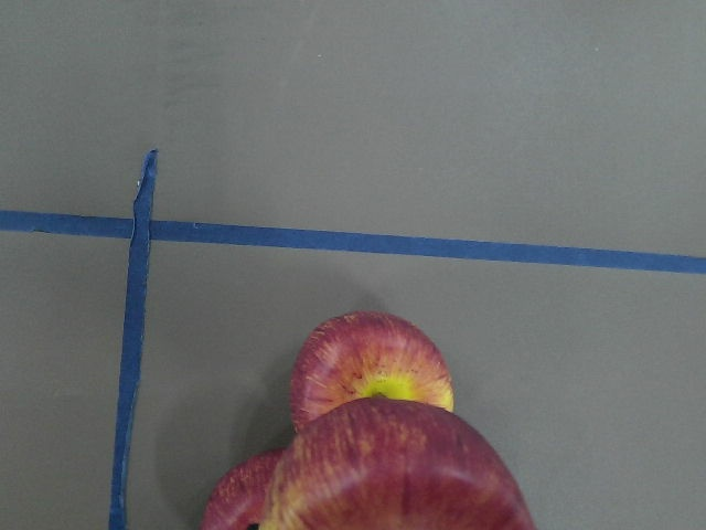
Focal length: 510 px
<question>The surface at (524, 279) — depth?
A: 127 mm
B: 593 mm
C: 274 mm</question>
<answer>C</answer>
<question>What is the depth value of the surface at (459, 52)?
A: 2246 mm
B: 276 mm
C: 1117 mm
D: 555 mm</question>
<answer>B</answer>
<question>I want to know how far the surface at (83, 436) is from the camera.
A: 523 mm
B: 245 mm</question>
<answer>B</answer>
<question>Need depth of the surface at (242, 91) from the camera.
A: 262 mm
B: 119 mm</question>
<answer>A</answer>
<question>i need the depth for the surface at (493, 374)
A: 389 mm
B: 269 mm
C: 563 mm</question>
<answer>B</answer>
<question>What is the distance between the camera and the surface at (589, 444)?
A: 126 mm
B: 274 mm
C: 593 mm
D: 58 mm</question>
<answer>B</answer>
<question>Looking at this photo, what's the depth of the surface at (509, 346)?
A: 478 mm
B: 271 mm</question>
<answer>B</answer>
